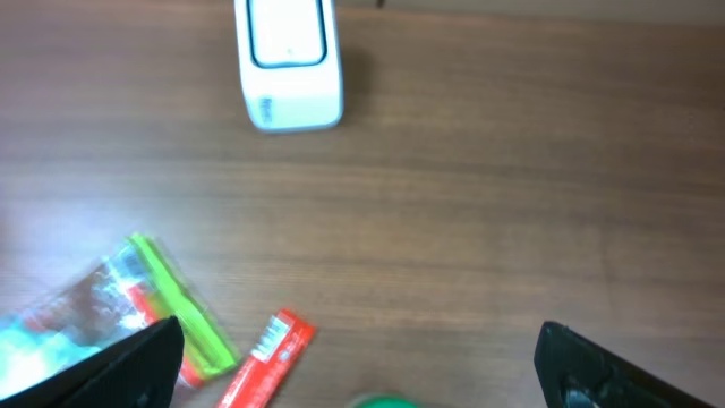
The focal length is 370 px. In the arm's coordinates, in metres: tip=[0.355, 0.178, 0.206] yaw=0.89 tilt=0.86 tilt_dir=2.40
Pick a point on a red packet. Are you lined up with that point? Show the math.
Red packet: at (286, 339)
Spot straight below the gripper: (342, 361)
Offset right in the image: about -0.045 m
Offset up in the image: about 0.016 m
Image right, in the arm's axes = (cos(yaw), sin(yaw)) = (cos(0.89), sin(0.89)) = (0.629, 0.777)
Image up, in the arm's axes = (-sin(yaw), cos(yaw)) = (-0.777, 0.629)
Move = offset right * image right + offset up * image up = -0.045 * (0.629, 0.777) + 0.016 * (-0.777, 0.629) = (-0.041, -0.025) m
Target = tip + move = (0.355, 0.178) + (-0.041, -0.025) = (0.314, 0.153) m
Length of the move = sqrt((-0.041)^2 + (-0.025)^2) = 0.048 m
Lined up (within 0.02 m)? 0.048 >= 0.02, so no
